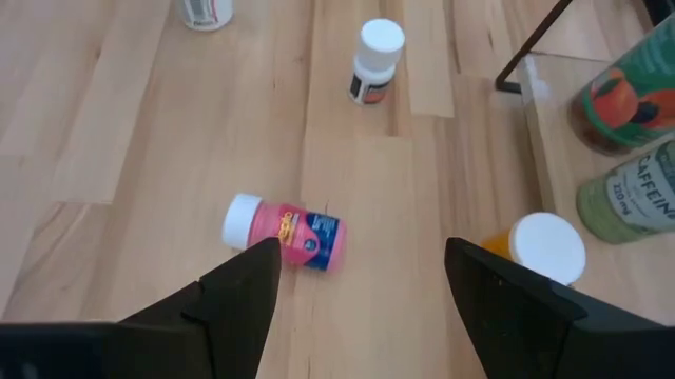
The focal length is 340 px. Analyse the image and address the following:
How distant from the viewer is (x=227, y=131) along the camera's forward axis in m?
0.281

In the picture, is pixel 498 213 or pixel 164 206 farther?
pixel 498 213

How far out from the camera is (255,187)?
0.871 ft

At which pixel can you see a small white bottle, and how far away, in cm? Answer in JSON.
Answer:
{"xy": [374, 61], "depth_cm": 25.5}

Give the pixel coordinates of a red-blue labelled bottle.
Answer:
[285,234]

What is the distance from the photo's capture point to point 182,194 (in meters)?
0.257

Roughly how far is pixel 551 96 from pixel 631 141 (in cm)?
6.5

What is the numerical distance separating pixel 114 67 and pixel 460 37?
12.89 inches

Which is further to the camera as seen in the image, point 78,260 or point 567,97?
point 567,97

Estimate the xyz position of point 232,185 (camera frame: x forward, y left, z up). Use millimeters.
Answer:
(264, 79, 5)

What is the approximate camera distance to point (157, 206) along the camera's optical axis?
0.825ft

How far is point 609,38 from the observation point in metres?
0.371

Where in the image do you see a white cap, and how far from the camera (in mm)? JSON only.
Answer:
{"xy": [543, 247], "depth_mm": 203}

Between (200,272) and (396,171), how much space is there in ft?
0.551

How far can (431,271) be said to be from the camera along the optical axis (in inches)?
10.08

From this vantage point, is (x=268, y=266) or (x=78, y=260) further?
(x=78, y=260)

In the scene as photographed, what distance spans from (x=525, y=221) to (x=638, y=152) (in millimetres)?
136

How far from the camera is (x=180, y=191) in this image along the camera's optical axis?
258 millimetres

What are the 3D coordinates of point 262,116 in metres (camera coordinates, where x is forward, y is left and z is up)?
(0.289, 0.062, 0.064)

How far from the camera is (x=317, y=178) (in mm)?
274
